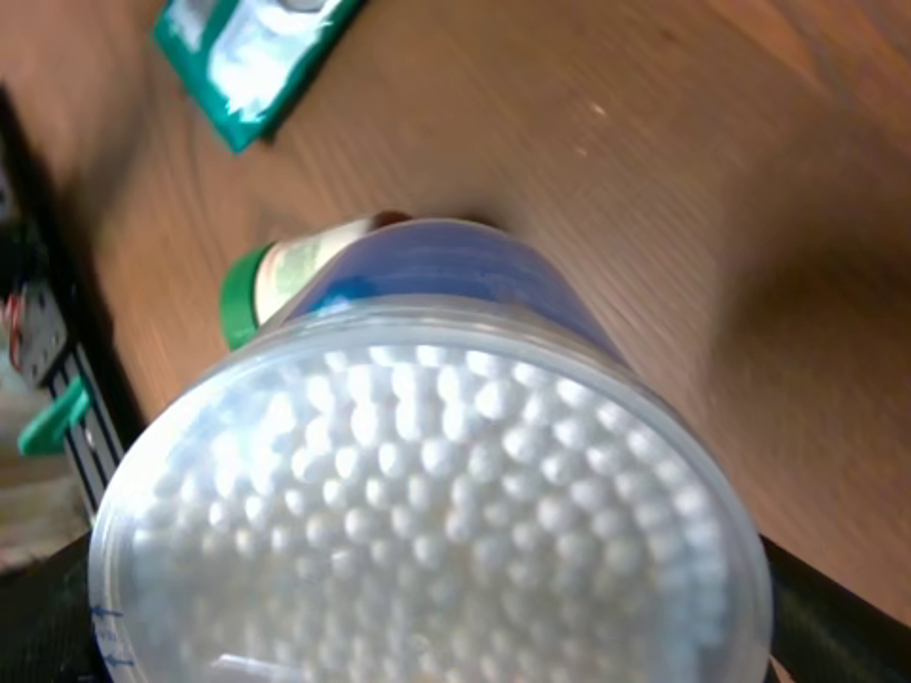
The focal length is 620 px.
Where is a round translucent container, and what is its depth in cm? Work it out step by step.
Location: (418, 505)
Edges: (109, 489), (731, 489)
Apparent size = 731 - 109 = 622 px
True size: about 7.1 cm
Depth = focal length * true size / apparent size = 620 * 7.1 / 622 = 7.1 cm
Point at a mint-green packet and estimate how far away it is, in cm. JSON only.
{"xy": [245, 48], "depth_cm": 34.5}
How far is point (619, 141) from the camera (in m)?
0.24
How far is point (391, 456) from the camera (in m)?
0.07
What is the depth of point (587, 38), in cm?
25.3
